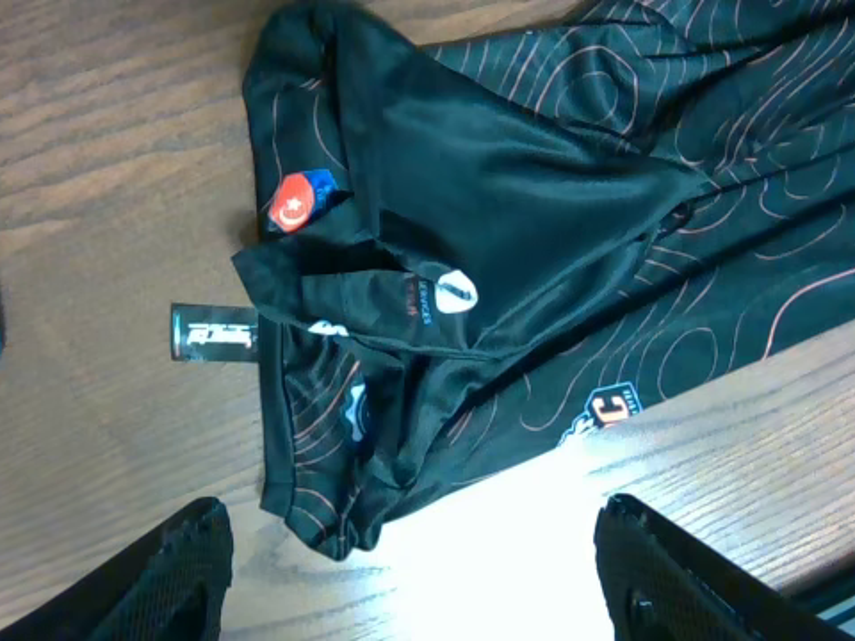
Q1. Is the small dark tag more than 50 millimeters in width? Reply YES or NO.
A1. NO.

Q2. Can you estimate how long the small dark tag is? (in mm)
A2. around 44 millimeters

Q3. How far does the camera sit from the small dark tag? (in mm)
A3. Somewhere near 313 millimeters.

